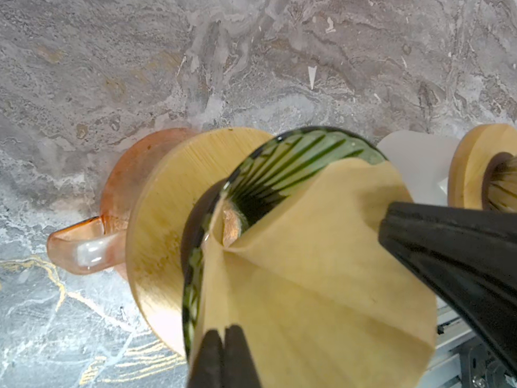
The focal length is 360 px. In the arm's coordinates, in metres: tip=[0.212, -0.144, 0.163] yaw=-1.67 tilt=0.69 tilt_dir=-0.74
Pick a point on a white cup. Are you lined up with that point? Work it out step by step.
White cup: pixel (417, 164)
Spot straight below the gripper: (159, 288)
Error right in the image ≈ 0.227 m
Error up in the image ≈ 0.048 m
Image right, in the arm's axes = (cos(yaw), sin(yaw)) = (cos(-1.67), sin(-1.67)) = (-0.099, -0.995)
Image up, in the arm's axes = (-sin(yaw), cos(yaw)) = (0.995, -0.099)
Move = error right · image right + error up · image up = 0.227 · (-0.099, -0.995) + 0.048 · (0.995, -0.099) = (0.025, -0.231) m
Goal = tip + move = (0.212, -0.144) + (0.025, -0.231) = (0.237, -0.375) m
Distance to move = √(0.025² + (-0.231)²) = 0.232 m
Lined up (within 0.02 m)? 0.232 ≥ 0.02, so no
